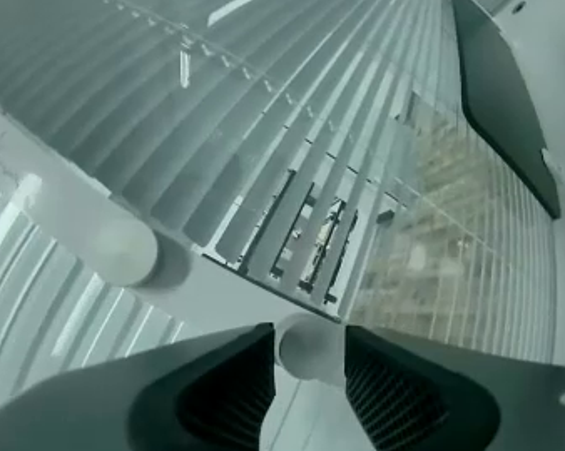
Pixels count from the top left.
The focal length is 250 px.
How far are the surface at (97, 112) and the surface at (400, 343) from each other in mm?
220
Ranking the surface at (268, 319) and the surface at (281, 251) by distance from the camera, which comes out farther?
surface at (281, 251)
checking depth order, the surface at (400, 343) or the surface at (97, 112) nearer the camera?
surface at (400, 343)
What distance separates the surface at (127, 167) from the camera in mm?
148
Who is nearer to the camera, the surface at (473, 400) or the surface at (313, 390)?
surface at (473, 400)
